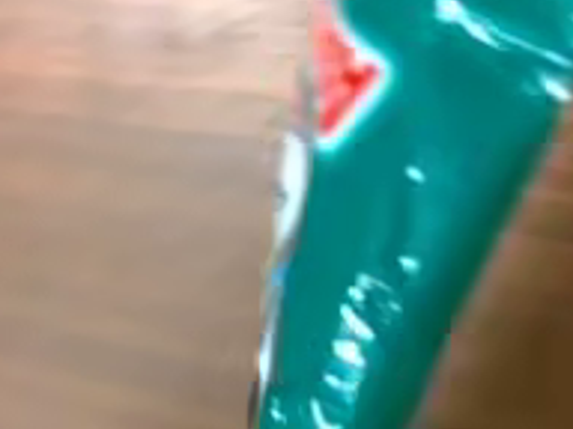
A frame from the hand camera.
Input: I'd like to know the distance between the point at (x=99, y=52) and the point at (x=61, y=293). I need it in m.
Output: about 0.07 metres
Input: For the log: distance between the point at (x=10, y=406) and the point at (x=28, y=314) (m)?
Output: about 0.03 metres
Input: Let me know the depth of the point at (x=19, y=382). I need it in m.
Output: about 0.31 metres
